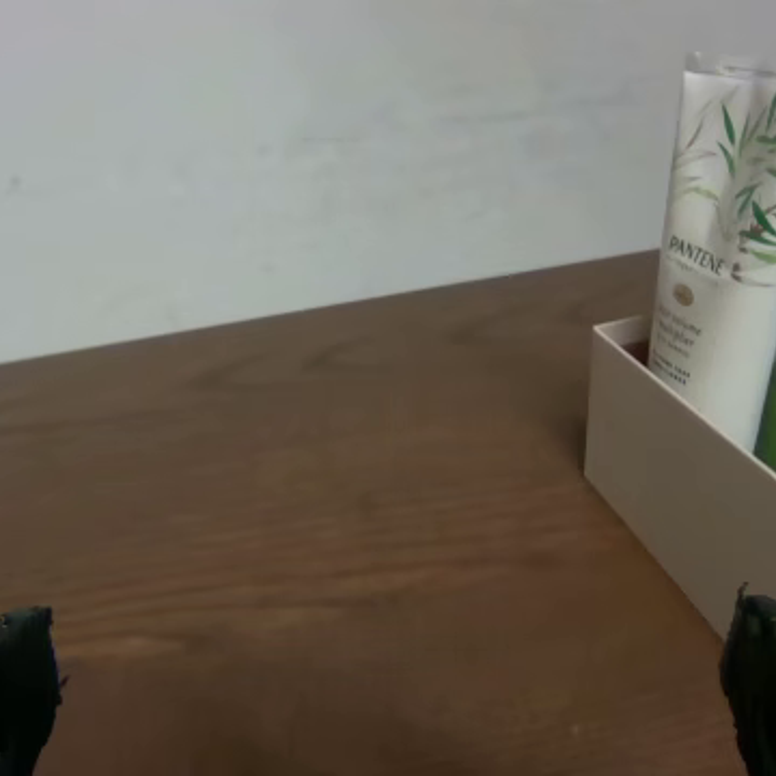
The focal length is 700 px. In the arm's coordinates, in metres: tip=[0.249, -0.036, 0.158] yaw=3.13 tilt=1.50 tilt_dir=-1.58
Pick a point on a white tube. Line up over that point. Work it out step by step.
White tube: pixel (755, 104)
Where the gripper would land: below the image
Gap right in the image ≈ 0.134 m
Gap up in the image ≈ 0.193 m
Image right, in the arm's axes = (cos(yaw), sin(yaw)) = (cos(3.13), sin(3.13)) = (-1.000, 0.012)
Image up, in the arm's axes = (-sin(yaw), cos(yaw)) = (-0.012, -1.000)
Move = gap right * image right + gap up * image up = 0.134 * (-1.000, 0.012) + 0.193 * (-0.012, -1.000) = (-0.136, -0.191) m
New position = tip + move = (0.249, -0.036) + (-0.136, -0.191) = (0.113, -0.227) m
Length of the move = sqrt((-0.136)^2 + (-0.191)^2) = 0.234 m
Lined up already (within 0.02 m)? 0.234 >= 0.02, so no
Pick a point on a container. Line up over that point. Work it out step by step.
Container: pixel (731, 531)
Where the gripper would land: below the image
Gap right in the image ≈ 0.126 m
Gap up in the image ≈ 0.136 m
Image right, in the arm's axes = (cos(yaw), sin(yaw)) = (cos(3.13), sin(3.13)) = (-1.000, 0.012)
Image up, in the arm's axes = (-sin(yaw), cos(yaw)) = (-0.012, -1.000)
Move = gap right * image right + gap up * image up = 0.126 * (-1.000, 0.012) + 0.136 * (-0.012, -1.000) = (-0.128, -0.134) m
New position = tip + move = (0.249, -0.036) + (-0.128, -0.134) = (0.121, -0.170) m
Length of the move = sqrt((-0.128)^2 + (-0.134)^2) = 0.185 m
Lined up already (within 0.02 m)? 0.185 >= 0.02, so no
